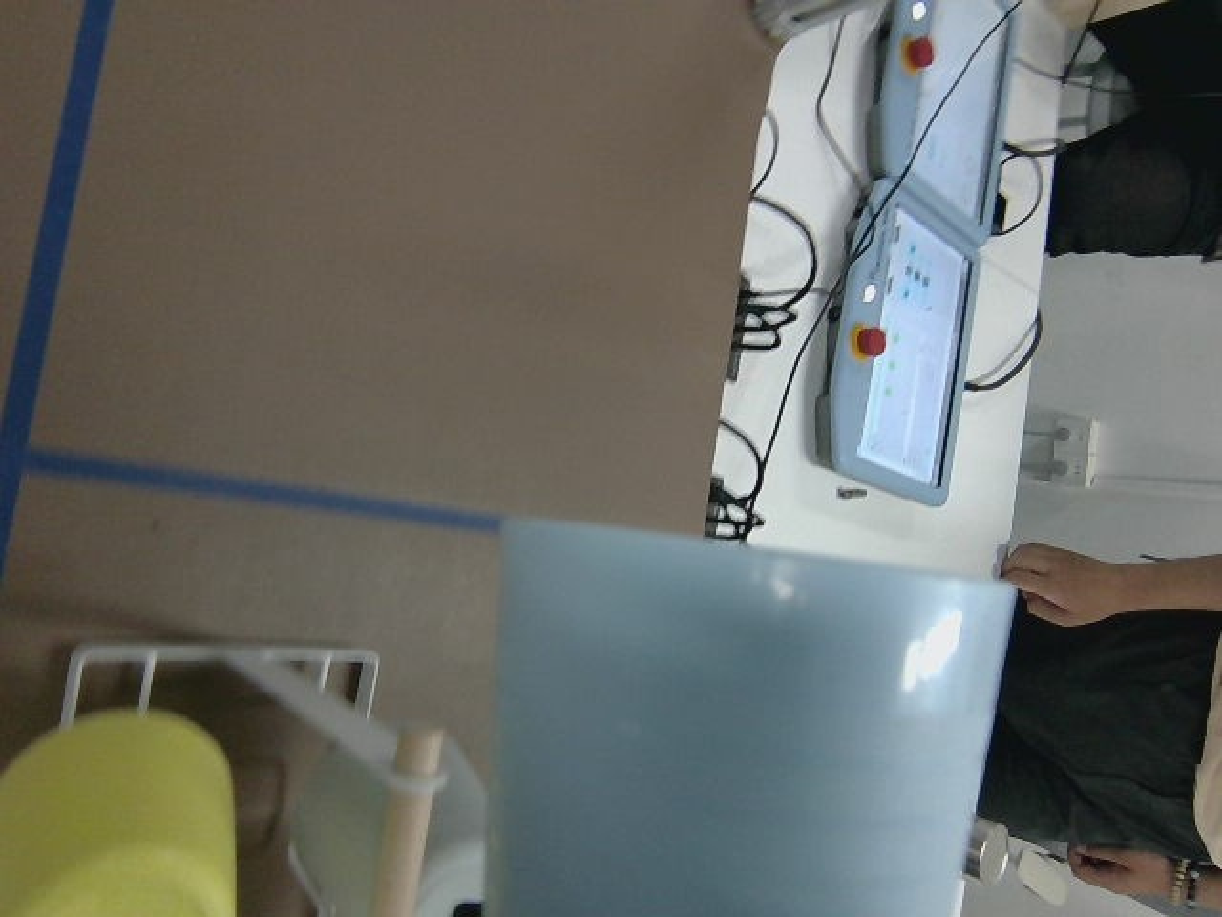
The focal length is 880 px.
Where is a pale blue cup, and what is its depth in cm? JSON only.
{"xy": [745, 730], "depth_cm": 10.8}
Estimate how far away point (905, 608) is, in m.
0.111
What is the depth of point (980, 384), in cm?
106.3
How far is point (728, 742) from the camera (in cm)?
10.9
